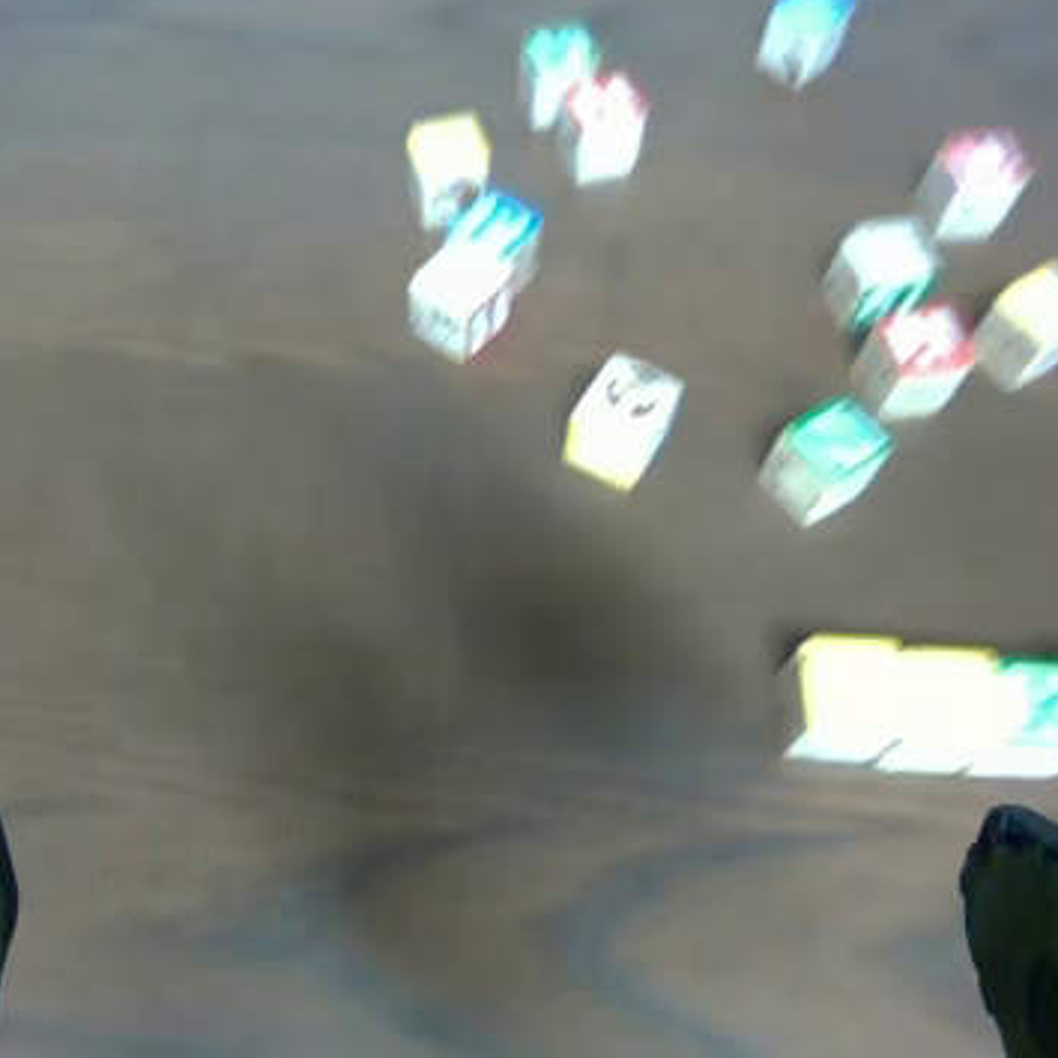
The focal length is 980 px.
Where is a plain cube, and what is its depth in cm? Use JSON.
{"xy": [826, 458], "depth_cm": 34.9}
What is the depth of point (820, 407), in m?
0.358
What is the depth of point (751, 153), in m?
0.474
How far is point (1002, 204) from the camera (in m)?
0.434
